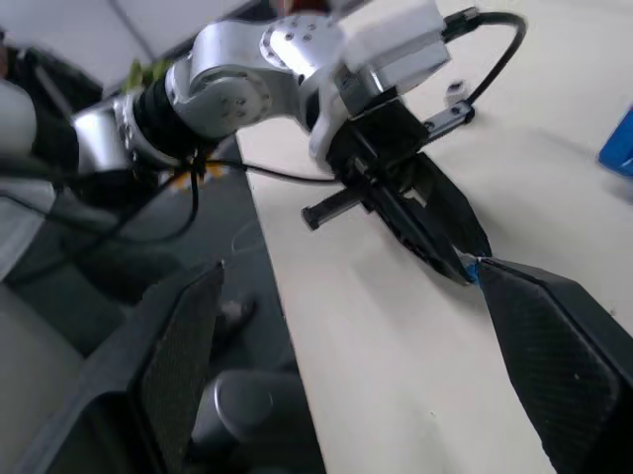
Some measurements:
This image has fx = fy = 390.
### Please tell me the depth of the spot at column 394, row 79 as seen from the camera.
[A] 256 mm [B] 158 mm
B

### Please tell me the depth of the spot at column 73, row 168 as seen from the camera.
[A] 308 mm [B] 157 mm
A

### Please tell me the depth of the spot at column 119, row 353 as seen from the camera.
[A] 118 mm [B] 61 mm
B

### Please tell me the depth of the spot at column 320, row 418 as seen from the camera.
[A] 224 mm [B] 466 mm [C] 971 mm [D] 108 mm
A

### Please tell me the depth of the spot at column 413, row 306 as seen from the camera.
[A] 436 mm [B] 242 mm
B

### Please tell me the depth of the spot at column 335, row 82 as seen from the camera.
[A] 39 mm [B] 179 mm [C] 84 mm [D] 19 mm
B

